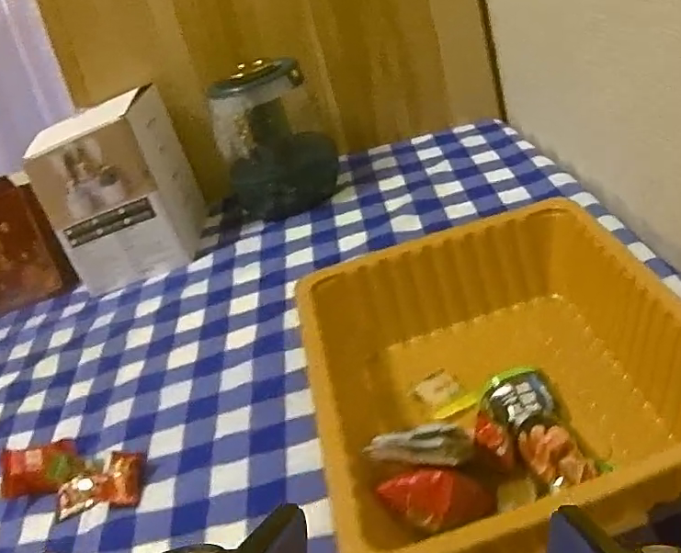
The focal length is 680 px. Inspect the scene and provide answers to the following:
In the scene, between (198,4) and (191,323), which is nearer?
(191,323)

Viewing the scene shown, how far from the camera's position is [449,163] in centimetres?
77.5

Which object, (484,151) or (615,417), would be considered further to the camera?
(484,151)

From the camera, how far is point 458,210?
2.205 ft

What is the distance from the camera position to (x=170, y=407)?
0.532m

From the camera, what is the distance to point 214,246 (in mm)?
766

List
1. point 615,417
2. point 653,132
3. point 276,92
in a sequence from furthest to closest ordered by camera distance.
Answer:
1. point 276,92
2. point 653,132
3. point 615,417

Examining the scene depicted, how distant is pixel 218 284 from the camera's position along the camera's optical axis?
0.686 metres

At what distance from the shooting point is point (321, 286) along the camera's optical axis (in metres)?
0.495

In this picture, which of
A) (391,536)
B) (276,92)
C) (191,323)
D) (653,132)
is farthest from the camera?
(276,92)

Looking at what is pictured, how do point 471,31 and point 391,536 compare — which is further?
point 471,31

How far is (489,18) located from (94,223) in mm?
523

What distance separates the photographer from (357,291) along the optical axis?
49.8 centimetres

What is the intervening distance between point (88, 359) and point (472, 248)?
0.386m

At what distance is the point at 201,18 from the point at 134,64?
0.096m

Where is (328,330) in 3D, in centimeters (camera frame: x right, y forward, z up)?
(-0.8, 46.7, -3.6)

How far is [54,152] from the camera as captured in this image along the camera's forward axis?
0.676 m

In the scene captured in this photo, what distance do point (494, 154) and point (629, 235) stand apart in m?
0.247

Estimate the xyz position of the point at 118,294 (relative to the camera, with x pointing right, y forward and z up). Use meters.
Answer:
(-0.248, 0.740, -0.016)

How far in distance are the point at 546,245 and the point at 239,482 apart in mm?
278

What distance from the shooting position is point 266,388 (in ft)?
1.687

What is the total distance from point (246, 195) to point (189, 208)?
0.274ft

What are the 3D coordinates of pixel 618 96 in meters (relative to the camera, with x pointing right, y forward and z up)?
(0.222, 0.518, 0.152)
